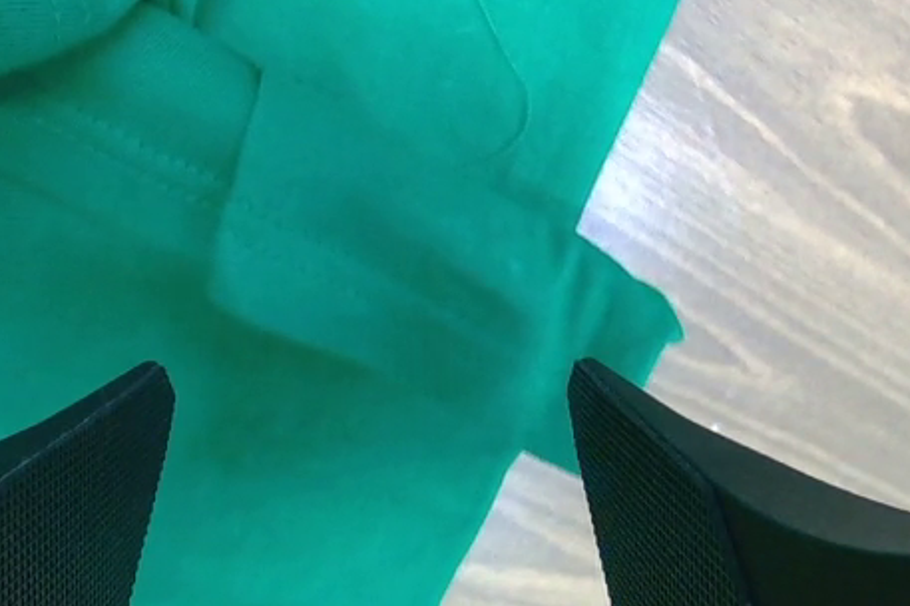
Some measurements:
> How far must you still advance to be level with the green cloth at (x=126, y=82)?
4.4 cm
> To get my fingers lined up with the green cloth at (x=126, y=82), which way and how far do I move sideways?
Left by 4.6 cm
